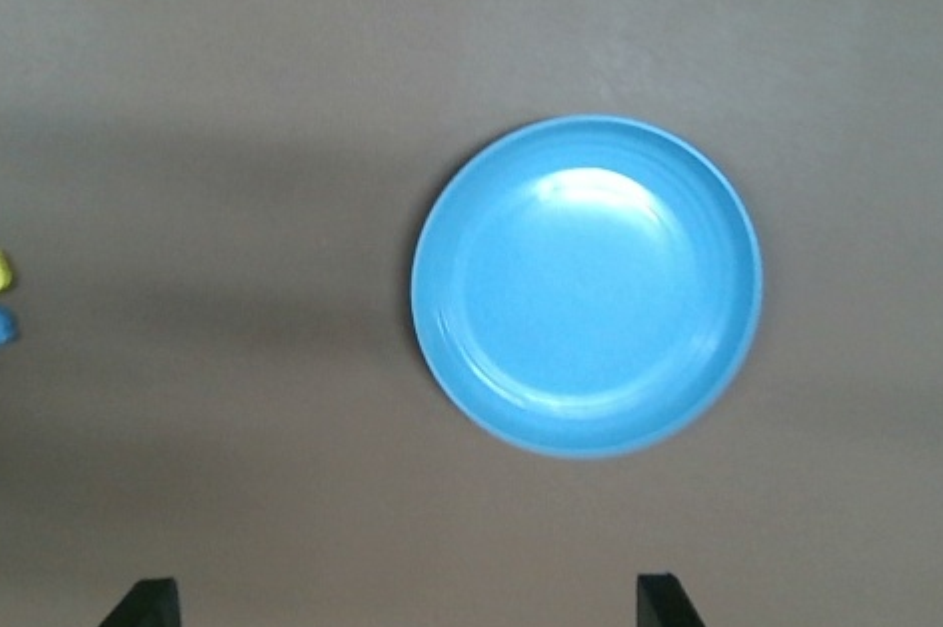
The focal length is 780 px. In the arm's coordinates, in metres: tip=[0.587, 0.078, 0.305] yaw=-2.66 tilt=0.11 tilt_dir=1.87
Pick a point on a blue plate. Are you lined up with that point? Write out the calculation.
Blue plate: at (588, 276)
Spot straight below the gripper: (448, 292)
Gap right in the picture ~ 0.082 m
Gap up in the picture ~ 0.008 m
Picture right, in the arm's axes = (cos(yaw), sin(yaw)) = (cos(-2.66), sin(-2.66)) = (-0.886, -0.463)
Picture up, in the arm's axes = (-sin(yaw), cos(yaw)) = (0.463, -0.886)
Move = gap right * picture right + gap up * picture up = 0.082 * (-0.886, -0.463) + 0.008 * (0.463, -0.886) = (-0.069, -0.045) m
New position = tip + move = (0.587, 0.078) + (-0.069, -0.045) = (0.518, 0.033) m
Distance to move = sqrt((-0.069)**2 + (-0.045)**2) = 0.082 m
Lined up (within 0.02 m)? 0.082 >= 0.02, so no
